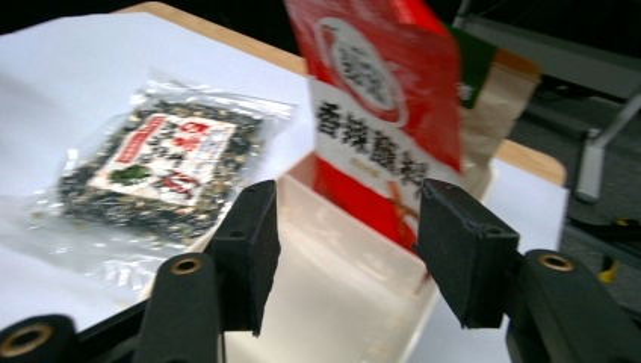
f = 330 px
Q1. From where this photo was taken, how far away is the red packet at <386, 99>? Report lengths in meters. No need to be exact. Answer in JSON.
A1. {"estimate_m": 0.18}

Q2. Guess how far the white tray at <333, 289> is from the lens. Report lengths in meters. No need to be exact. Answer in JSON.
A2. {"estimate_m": 0.26}

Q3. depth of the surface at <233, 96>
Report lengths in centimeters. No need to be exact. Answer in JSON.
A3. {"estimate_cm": 41}

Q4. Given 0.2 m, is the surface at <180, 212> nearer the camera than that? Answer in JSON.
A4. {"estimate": false}

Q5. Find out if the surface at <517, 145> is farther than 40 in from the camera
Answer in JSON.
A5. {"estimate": false}

